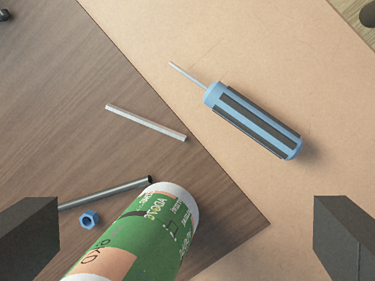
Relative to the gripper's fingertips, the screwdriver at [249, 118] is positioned 3.5 cm to the right, 3.5 cm up and 6.6 cm forward.
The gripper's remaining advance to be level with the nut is 11.5 cm.
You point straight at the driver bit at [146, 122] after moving 3.7 cm to the left and 2.8 cm up.
